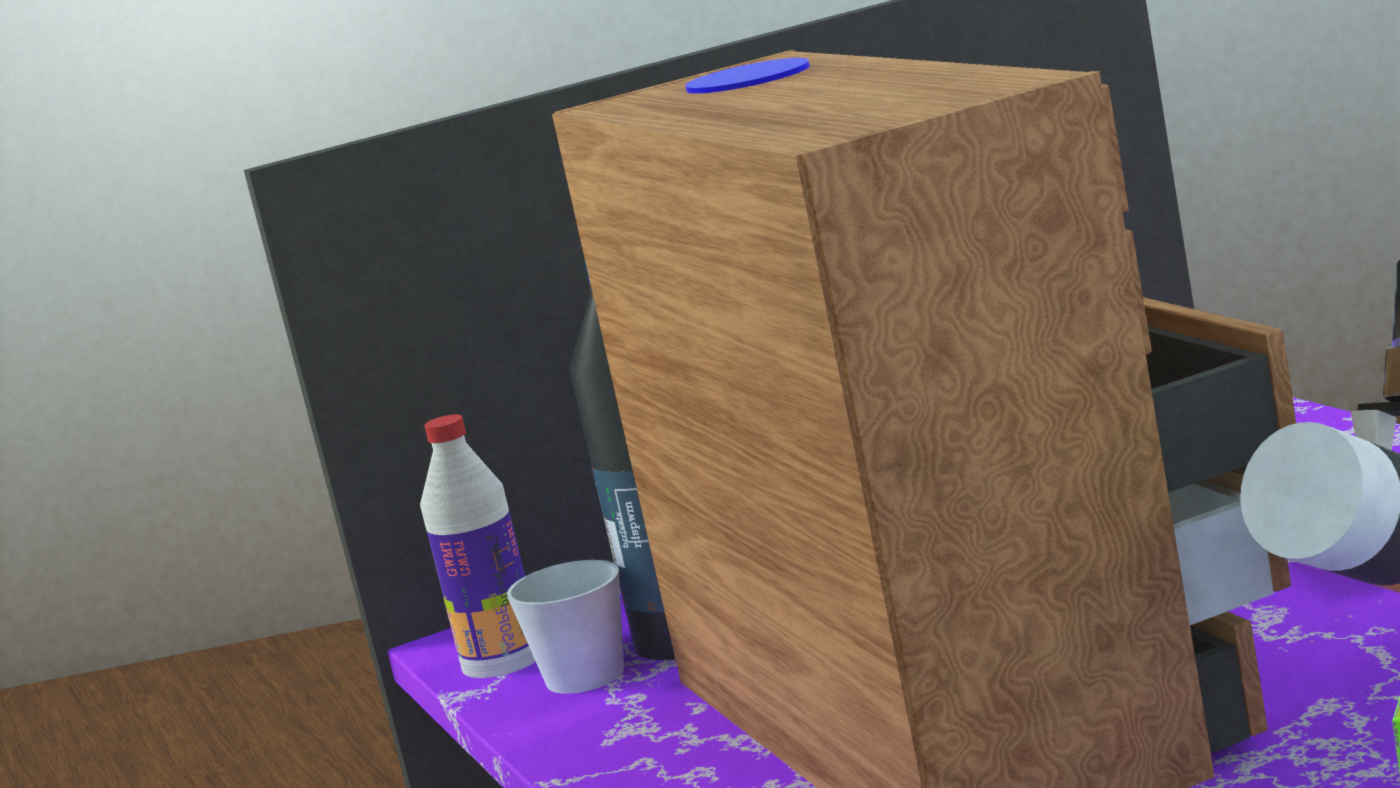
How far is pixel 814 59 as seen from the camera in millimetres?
1587

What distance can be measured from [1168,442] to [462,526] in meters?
0.627

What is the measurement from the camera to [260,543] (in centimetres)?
472.0

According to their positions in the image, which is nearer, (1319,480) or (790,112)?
(1319,480)

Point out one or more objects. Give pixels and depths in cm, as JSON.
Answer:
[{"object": "cup", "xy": [572, 623], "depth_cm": 170.8}]

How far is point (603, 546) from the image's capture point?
1978 millimetres

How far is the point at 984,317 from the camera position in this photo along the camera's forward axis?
127.3 centimetres

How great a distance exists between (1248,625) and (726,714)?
1.319 feet

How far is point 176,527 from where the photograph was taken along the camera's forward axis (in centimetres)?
471.2

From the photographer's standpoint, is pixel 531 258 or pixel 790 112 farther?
pixel 531 258

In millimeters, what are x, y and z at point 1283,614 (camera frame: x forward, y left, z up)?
(1599, -408, -154)

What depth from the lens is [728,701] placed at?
1612 mm

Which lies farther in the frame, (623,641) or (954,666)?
(623,641)

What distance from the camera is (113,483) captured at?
15.380 feet

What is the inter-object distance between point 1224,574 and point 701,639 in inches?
16.03

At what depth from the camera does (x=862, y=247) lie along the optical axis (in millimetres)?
1238

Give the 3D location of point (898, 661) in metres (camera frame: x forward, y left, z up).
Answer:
(1.294, -0.112, -0.152)

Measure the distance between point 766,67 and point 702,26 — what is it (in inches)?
114.77
